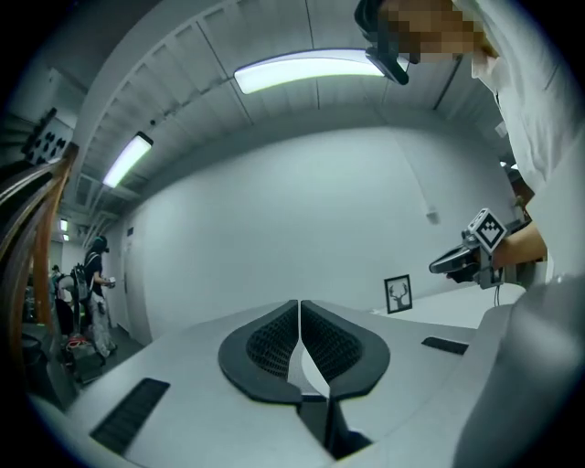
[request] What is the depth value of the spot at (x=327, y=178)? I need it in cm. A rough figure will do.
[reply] I'd say 93 cm.
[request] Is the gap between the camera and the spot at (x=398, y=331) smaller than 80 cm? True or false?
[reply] True.
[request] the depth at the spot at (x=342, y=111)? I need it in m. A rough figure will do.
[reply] Somewhere near 1.02 m.
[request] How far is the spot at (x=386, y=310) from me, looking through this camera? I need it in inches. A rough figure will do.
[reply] It's roughly 26 in from the lens.
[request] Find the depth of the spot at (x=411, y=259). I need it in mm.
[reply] About 730 mm from the camera.
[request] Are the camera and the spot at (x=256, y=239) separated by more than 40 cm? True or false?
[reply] True.
